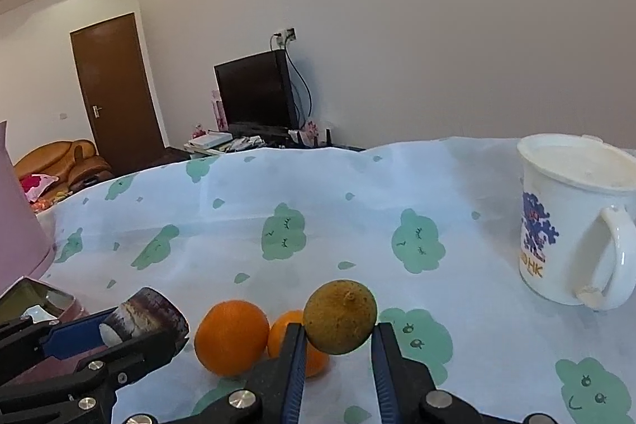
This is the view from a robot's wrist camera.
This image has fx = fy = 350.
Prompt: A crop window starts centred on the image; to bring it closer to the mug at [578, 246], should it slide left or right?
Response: right

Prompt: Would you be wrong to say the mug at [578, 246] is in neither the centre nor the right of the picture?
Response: yes

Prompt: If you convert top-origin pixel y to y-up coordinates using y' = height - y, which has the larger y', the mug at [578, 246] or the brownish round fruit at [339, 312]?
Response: the mug

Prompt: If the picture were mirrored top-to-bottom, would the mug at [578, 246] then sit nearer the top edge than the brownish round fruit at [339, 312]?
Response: no

